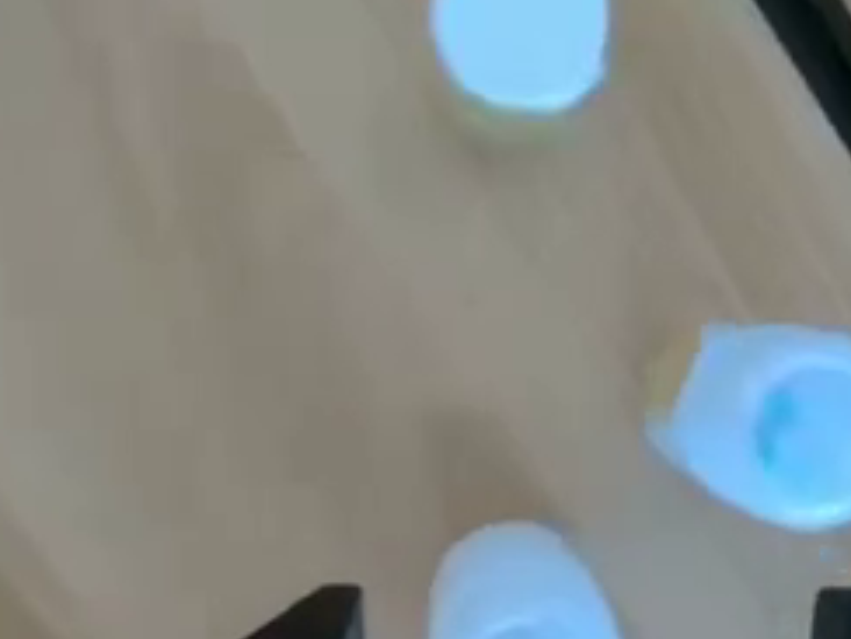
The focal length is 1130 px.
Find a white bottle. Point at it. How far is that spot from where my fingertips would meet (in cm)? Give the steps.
Where the fingertips would meet: pixel (592, 623), depth ≈ 10.9 cm
White bottle: pixel (782, 424), depth ≈ 17.7 cm
Forward = object depth - fingertip depth = 17.7 - 10.9 = 6.8 cm
Right of the fingertips ≈ 3.6 cm
Down from the fingertips ≈ -2.0 cm
Distance = sqrt(forward^2 + right^2 + down^2) = sqrt(6.8^2 + 3.6^2 + (-2.0)^2) = 7.9 cm
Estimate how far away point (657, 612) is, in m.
0.240
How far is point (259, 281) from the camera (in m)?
0.232
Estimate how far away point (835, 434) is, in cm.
17.5
